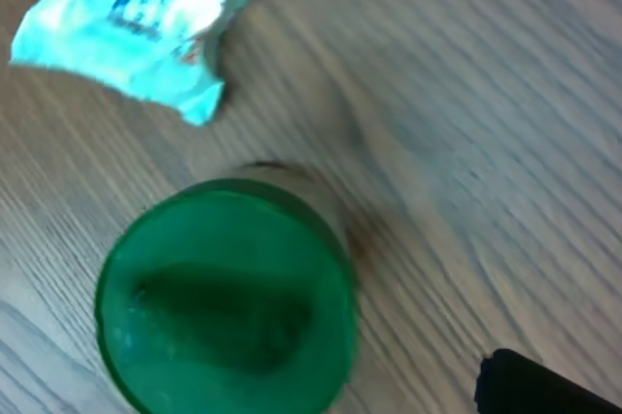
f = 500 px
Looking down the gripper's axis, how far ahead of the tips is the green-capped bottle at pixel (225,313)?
roughly 25 mm
